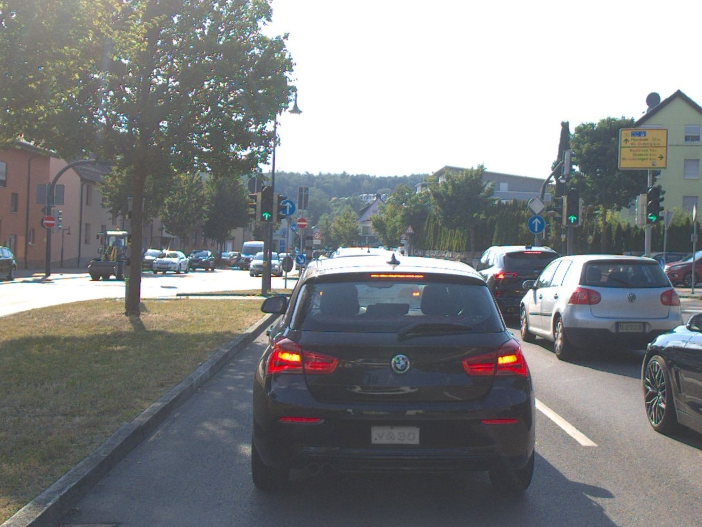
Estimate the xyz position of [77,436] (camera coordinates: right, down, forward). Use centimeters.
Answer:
(-200, 120, 640)

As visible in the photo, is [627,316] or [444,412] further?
[627,316]

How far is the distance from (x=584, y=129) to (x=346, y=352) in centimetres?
5304

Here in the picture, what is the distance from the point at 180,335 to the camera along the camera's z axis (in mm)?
13851

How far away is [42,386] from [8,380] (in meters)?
0.41

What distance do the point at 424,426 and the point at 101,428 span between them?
9.98 feet

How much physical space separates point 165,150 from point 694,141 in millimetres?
61427

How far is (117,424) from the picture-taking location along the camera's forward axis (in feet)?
22.8

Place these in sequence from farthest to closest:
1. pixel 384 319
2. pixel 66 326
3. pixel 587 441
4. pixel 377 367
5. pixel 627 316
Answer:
pixel 66 326 > pixel 627 316 > pixel 587 441 > pixel 384 319 > pixel 377 367

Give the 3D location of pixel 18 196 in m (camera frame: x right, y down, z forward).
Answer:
(-19.55, -3.75, 51.31)

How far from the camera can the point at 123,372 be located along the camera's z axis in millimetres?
9607

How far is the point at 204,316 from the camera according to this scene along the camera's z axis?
18.7 meters

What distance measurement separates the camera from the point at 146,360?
1087 centimetres

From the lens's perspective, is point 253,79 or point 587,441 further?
point 253,79

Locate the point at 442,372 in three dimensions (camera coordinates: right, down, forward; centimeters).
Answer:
(51, 59, 493)

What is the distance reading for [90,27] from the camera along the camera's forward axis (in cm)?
650

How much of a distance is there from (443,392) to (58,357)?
763 centimetres

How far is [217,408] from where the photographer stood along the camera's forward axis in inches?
331

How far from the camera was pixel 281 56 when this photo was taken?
16533 millimetres

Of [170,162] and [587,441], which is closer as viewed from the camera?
[587,441]

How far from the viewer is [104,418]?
710 centimetres

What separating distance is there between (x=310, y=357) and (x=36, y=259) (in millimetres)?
53105

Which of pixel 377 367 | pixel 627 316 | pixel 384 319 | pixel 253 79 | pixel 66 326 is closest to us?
pixel 377 367
